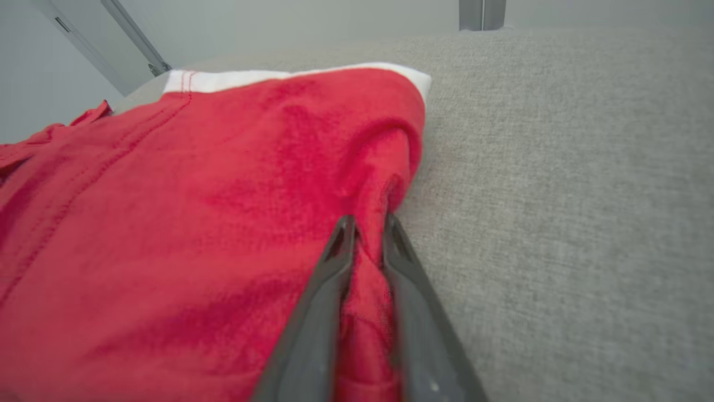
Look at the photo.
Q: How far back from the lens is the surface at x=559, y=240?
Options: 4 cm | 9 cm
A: 9 cm
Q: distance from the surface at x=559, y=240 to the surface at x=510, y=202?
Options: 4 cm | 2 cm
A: 2 cm
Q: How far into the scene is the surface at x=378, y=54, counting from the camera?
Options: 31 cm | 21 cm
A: 21 cm
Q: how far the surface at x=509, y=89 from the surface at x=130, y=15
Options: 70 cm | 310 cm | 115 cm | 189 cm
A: 115 cm
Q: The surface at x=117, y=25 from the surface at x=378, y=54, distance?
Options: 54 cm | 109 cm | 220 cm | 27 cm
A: 109 cm
